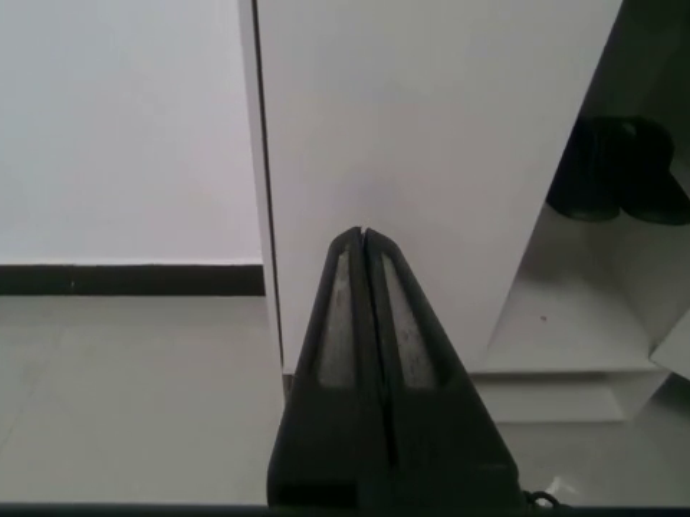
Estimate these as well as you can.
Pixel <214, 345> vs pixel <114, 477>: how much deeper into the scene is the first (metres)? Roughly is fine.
0.17 metres.
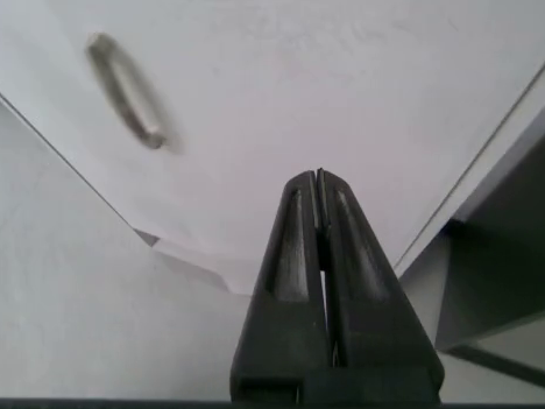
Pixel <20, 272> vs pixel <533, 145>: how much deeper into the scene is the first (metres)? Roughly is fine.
0.46 metres.
